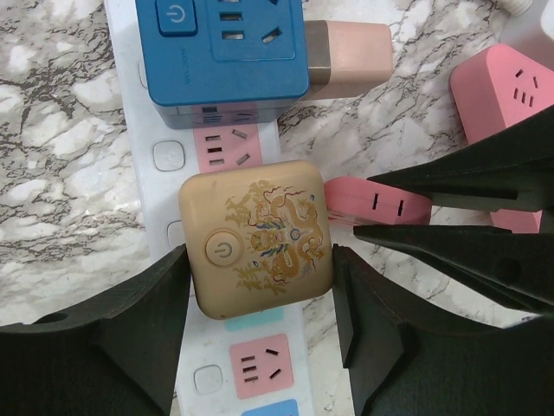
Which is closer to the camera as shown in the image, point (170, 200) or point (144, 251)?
point (170, 200)

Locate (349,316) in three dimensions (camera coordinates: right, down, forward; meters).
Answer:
(0.023, 0.035, 0.115)

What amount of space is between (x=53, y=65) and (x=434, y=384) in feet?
0.755

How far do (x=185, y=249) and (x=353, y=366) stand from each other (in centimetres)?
7.6

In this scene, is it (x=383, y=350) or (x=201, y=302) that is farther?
(x=201, y=302)

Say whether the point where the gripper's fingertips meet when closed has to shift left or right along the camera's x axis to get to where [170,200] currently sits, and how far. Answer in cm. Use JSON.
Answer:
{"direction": "left", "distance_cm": 5.1}

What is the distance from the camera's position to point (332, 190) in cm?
14.4

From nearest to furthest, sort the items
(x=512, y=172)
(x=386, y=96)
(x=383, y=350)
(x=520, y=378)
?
(x=520, y=378), (x=383, y=350), (x=512, y=172), (x=386, y=96)

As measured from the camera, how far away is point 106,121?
0.196 meters

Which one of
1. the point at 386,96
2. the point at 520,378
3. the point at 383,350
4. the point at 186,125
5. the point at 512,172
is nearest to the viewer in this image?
the point at 520,378

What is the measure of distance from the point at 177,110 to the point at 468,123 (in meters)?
0.196

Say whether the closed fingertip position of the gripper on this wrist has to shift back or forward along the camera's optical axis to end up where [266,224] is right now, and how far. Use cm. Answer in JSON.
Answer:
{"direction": "back", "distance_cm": 2.0}

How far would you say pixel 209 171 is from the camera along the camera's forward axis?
0.180 m

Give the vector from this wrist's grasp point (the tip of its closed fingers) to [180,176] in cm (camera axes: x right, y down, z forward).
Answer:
(-4.5, -3.8, 2.9)

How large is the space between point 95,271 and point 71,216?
0.036 metres

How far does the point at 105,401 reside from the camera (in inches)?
2.88

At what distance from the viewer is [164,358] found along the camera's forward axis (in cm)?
10.8

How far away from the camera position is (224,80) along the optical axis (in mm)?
122

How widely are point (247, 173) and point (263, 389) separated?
146mm

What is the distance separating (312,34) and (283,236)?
85mm

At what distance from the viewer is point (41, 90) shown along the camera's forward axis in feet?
0.616

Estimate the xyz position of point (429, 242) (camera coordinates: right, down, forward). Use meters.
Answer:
(0.058, 0.012, 0.131)

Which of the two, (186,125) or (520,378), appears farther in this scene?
(186,125)

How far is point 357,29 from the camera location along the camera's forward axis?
14.6cm

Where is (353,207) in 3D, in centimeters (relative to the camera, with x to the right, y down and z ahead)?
(3.1, -0.2, 14.3)

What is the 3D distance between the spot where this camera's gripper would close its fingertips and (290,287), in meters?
0.022

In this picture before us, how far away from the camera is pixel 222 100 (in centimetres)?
12.3
